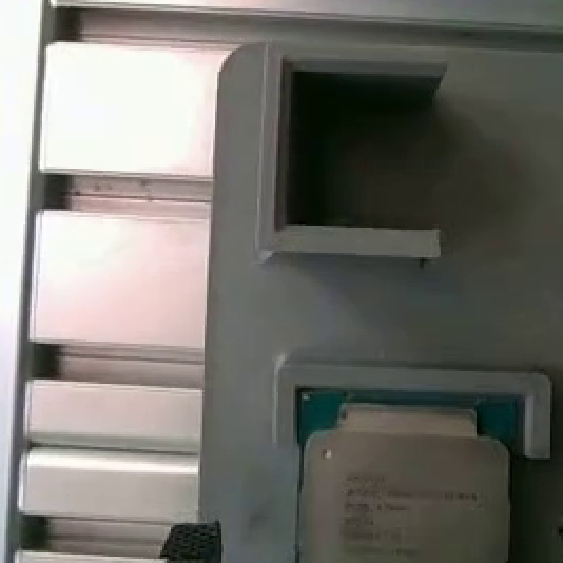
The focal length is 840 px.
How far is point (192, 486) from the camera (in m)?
0.194
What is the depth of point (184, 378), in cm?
19.7
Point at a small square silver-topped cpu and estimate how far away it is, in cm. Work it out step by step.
Pixel: (403, 542)
Opposite edges: (299, 518), (508, 528)
Size in the image = √((508 − 299)² + (528 − 518)²) = 209 px
Real size ≈ 4.3 cm
Depth = focal length × real size / size in the image = 840 × 4.3 / 209 = 17.3 cm
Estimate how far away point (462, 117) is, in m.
0.190
